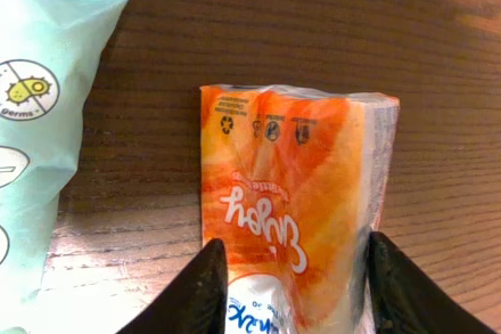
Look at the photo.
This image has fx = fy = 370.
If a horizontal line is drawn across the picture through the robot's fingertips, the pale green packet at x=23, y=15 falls above it.
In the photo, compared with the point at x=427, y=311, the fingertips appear higher.
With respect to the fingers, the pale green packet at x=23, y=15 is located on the left.
